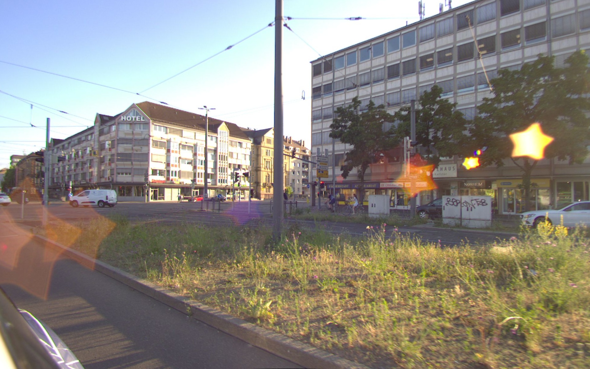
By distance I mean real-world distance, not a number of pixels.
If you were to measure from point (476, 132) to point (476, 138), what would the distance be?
1.03m

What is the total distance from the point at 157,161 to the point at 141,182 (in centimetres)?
521

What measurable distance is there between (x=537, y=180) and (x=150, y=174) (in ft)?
205

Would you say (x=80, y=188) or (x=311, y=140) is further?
(x=80, y=188)

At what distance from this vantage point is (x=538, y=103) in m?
21.8

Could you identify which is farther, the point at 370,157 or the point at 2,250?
the point at 370,157

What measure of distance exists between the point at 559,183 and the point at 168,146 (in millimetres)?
64569

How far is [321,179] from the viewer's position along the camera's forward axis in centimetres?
3556

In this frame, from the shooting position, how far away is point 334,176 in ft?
110

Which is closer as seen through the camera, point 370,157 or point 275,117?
point 275,117

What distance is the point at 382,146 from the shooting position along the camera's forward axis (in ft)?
97.8

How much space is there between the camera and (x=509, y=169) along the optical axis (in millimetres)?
26998

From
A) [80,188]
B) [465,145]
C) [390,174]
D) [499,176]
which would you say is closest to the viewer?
[465,145]

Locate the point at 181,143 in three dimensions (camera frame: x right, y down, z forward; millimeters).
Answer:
(-24562, -8759, 68887)

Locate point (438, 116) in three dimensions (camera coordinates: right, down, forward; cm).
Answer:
(1241, -542, 2563)

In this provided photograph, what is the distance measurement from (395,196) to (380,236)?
86.0 feet

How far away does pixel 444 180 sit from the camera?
29.3 metres

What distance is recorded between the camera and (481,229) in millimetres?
13014

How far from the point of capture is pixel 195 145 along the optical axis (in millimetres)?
71931

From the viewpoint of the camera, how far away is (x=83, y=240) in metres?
8.29

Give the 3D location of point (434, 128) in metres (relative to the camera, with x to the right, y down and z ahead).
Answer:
(11.91, -4.40, 25.33)

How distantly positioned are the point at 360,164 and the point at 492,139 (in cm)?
1153

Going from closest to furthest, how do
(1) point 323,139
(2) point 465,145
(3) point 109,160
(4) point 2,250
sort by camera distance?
(4) point 2,250
(2) point 465,145
(1) point 323,139
(3) point 109,160
